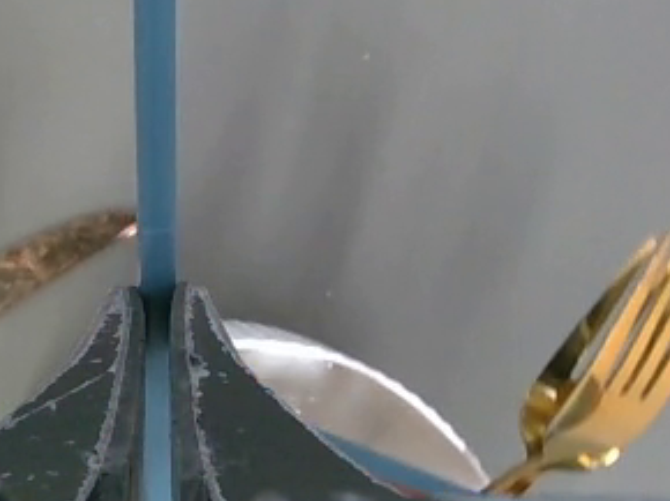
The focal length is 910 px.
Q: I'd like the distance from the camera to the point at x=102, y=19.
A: Along the camera's viewing axis, the point at x=102, y=19 is 0.309 m out.
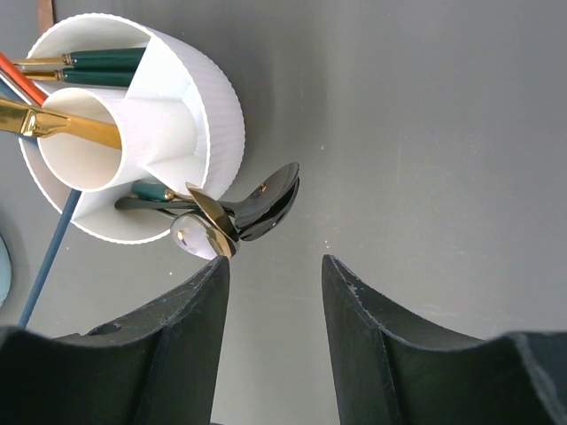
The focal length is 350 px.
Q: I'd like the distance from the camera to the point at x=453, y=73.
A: Along the camera's viewing axis, the point at x=453, y=73 is 0.254 m out.
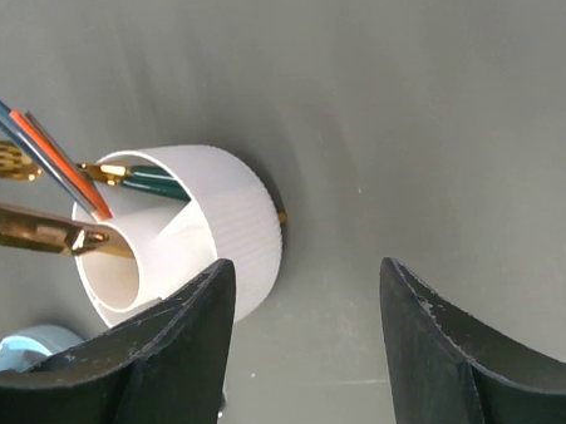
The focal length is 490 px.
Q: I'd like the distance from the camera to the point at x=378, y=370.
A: Along the camera's viewing axis, the point at x=378, y=370 is 0.373 m out.
